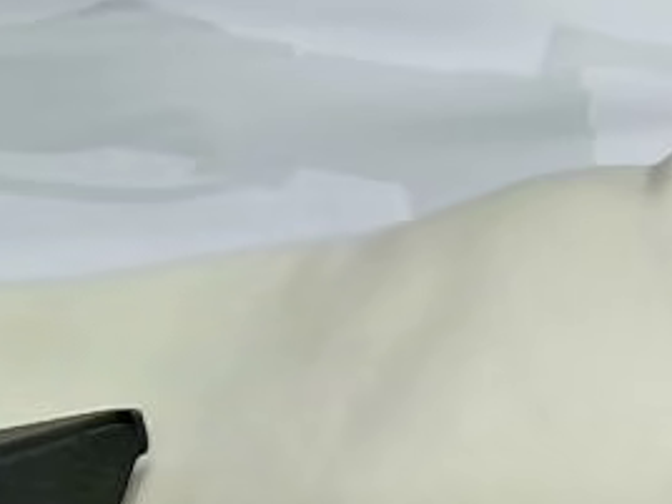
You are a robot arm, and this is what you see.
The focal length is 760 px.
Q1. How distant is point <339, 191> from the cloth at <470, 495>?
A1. Looks like 8.3 cm.

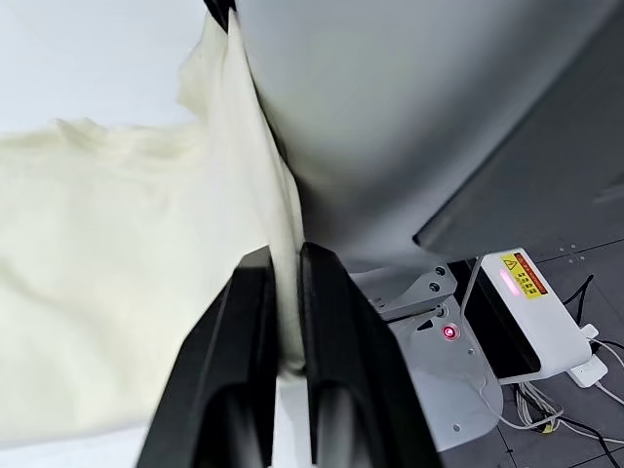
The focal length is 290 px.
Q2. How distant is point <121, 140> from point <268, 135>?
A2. Looks like 24.8 cm.

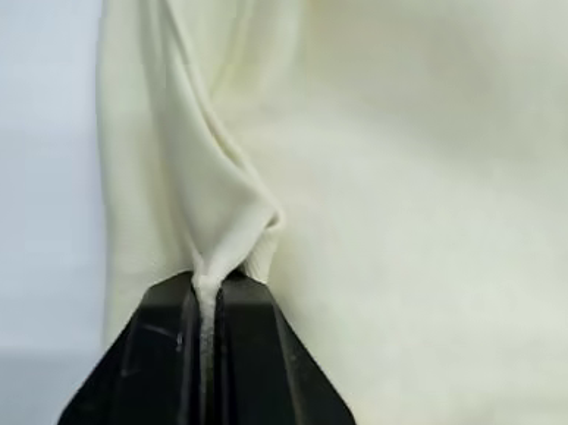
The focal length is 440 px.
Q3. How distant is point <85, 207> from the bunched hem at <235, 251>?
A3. Looks like 4.1 cm.

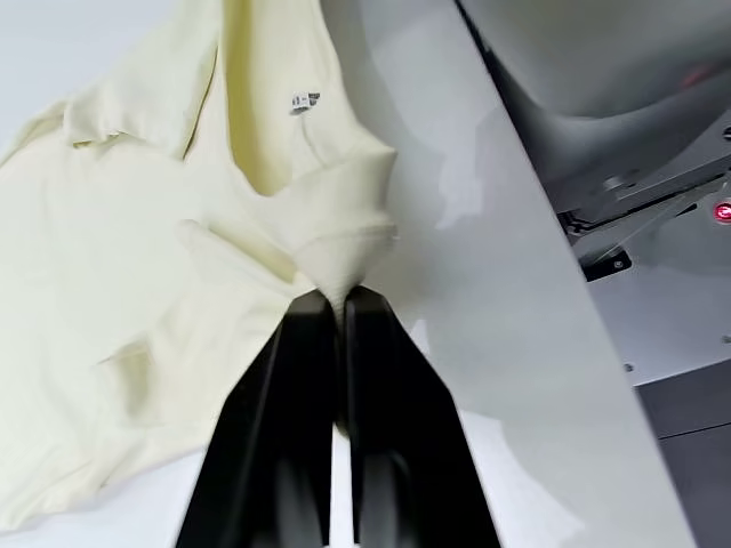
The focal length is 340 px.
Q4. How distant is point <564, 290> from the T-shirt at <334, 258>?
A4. Looks like 9.4 cm.

